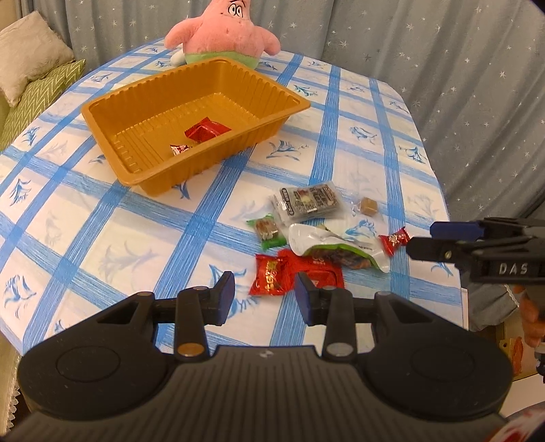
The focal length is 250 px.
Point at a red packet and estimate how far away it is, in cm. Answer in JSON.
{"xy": [206, 131], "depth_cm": 31.7}
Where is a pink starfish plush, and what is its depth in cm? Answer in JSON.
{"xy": [221, 30], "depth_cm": 37.9}
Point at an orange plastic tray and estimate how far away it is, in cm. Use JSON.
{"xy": [102, 112], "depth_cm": 29.7}
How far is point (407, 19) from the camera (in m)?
0.497
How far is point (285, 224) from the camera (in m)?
0.283
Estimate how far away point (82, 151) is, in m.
0.306
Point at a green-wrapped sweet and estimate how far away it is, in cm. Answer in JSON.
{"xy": [267, 229], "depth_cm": 25.9}
